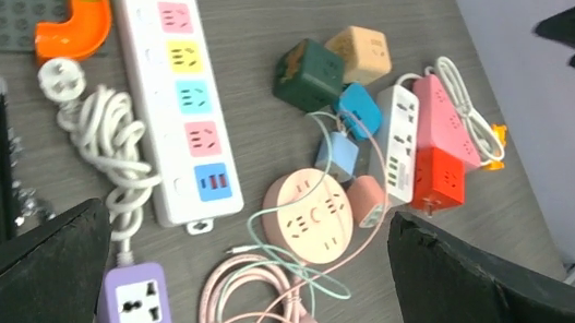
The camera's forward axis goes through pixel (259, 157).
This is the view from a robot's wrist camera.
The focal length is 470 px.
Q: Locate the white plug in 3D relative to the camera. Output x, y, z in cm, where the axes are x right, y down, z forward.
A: (-15.7, -6.3, 37.5)
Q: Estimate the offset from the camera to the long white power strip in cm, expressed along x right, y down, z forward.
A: (-8.1, -8.3, 44.8)
